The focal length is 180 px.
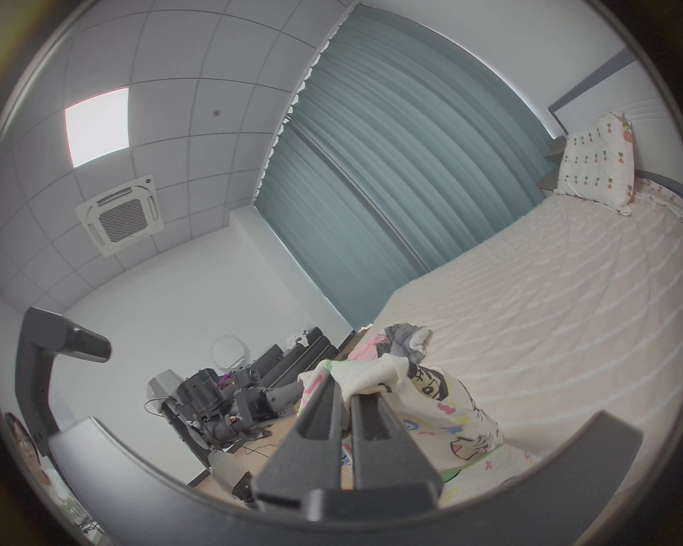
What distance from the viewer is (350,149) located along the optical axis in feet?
5.542

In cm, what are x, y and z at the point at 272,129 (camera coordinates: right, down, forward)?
(-90.0, -189.3, 194.8)

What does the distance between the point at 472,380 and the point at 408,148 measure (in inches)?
68.68

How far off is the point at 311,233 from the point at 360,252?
79.4 cm

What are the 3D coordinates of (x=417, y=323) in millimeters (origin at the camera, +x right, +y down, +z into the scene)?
(430, 282, 967)

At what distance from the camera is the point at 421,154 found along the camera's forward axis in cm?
136.5

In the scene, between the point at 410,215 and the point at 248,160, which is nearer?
the point at 410,215

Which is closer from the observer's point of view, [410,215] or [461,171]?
[461,171]

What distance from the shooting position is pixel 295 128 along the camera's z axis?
1.885m

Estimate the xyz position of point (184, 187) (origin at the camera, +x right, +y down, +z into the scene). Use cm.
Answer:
(-190.8, -103.9, 168.4)

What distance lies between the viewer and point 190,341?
6.364ft

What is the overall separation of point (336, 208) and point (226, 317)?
7.061ft

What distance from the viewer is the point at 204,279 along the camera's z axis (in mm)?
2408

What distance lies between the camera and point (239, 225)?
2744 millimetres

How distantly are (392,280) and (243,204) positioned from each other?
9.040 ft

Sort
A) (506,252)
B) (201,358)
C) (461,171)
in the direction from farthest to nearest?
(201,358), (461,171), (506,252)

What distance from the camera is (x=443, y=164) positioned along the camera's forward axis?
130.3cm

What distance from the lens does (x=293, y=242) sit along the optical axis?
112.43 inches

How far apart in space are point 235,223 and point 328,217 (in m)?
1.738

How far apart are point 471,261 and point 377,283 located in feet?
4.315

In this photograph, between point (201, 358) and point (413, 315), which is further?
point (201, 358)

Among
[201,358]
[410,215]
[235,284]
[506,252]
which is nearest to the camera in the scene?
[506,252]

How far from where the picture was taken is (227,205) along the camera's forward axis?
2601 mm
